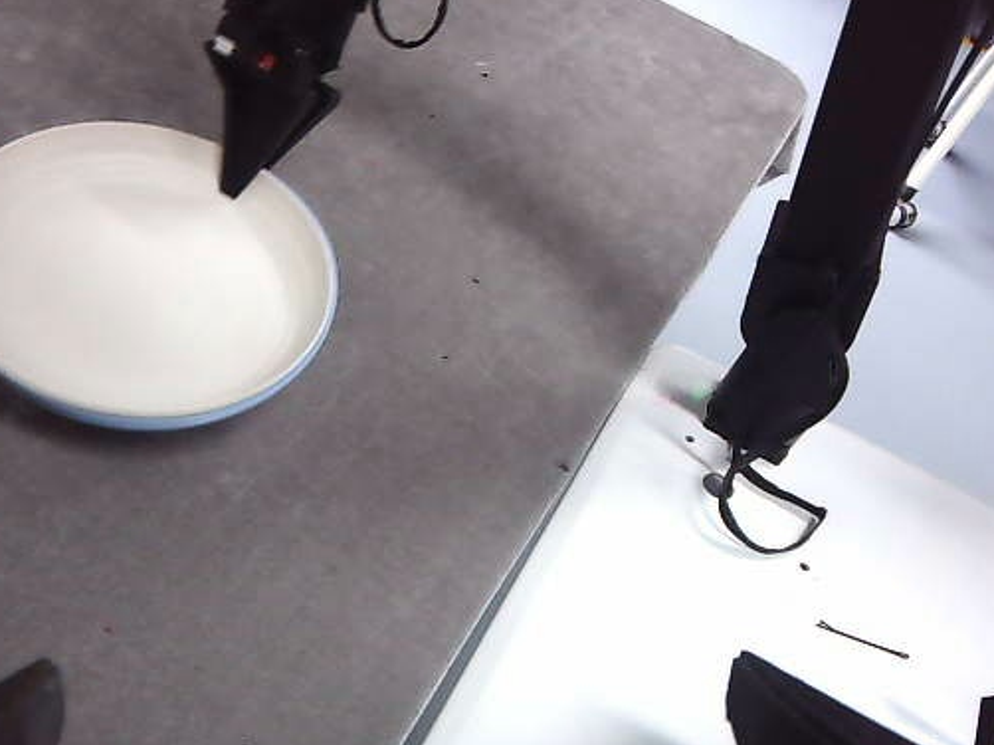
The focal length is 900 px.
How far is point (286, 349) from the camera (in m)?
0.53
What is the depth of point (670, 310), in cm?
66.2
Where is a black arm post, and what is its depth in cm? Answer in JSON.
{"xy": [816, 270], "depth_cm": 49.6}
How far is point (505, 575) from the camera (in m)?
0.50
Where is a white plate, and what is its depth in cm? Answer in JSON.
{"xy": [143, 300], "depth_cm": 52.6}
